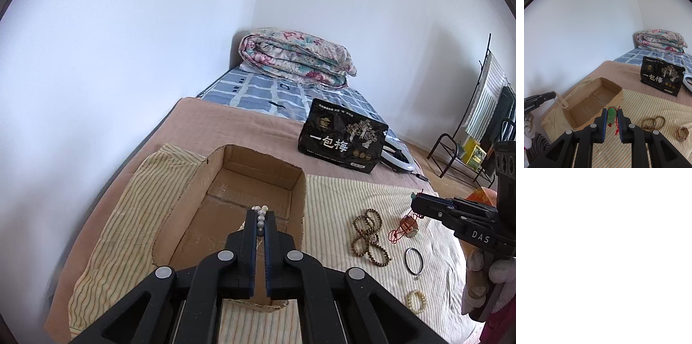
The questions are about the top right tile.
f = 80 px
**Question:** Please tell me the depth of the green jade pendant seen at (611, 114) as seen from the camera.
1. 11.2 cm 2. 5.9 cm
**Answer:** 1

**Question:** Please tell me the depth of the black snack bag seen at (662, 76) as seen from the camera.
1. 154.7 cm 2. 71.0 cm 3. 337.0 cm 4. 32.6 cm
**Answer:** 4

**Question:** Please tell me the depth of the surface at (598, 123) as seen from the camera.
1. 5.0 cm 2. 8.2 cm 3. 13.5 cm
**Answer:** 2

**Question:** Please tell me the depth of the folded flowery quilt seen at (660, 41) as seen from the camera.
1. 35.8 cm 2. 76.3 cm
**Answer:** 2

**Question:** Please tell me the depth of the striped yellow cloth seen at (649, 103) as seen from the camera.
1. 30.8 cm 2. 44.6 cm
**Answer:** 1

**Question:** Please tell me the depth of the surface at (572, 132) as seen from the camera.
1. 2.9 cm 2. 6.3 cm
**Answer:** 2

